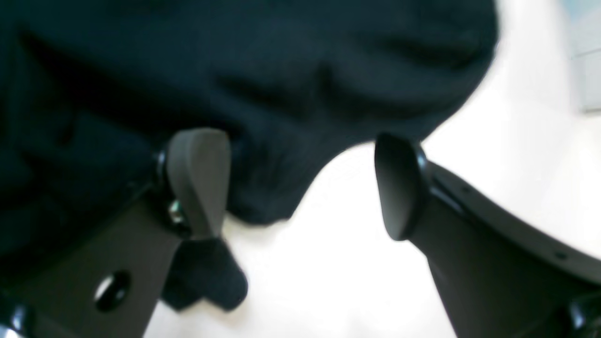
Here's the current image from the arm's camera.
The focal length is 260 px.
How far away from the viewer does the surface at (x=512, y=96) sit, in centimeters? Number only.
30.7
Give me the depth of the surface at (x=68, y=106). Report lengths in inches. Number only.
6.1
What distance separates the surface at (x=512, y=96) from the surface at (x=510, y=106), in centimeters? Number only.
1.4
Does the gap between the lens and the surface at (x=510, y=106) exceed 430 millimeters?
No.
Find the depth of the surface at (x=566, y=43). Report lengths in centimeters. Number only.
35.9
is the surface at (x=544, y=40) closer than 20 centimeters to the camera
No.
